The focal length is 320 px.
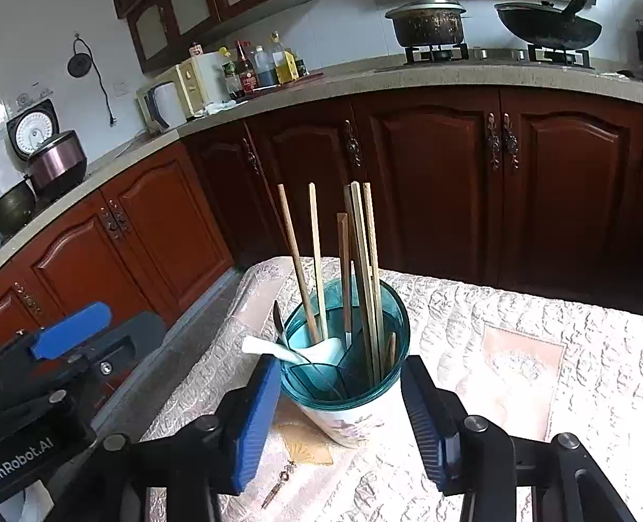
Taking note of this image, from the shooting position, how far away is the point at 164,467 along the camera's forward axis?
66 millimetres

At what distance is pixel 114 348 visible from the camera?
112mm

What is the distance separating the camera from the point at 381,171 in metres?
0.903

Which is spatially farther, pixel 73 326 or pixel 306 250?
pixel 306 250

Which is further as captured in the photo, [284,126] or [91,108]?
[91,108]

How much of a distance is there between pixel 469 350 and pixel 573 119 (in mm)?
640

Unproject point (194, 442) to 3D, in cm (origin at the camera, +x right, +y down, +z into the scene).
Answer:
(-3.6, 5.0, 7.5)

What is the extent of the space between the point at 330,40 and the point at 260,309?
4.236ft

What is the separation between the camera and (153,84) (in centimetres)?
126.9

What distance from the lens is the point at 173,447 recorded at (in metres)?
0.072

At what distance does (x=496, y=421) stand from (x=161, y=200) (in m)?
1.294

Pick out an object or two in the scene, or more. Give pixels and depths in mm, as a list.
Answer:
- utensil holder (351,369): 295 mm

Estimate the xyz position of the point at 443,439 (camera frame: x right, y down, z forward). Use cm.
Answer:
(3.3, 4.8, 7.4)

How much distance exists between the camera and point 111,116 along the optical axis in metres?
1.332

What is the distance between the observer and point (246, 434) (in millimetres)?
81

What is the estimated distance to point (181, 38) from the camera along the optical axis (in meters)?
1.193

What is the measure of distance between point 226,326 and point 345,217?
11.16 inches

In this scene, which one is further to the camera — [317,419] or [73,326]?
[317,419]
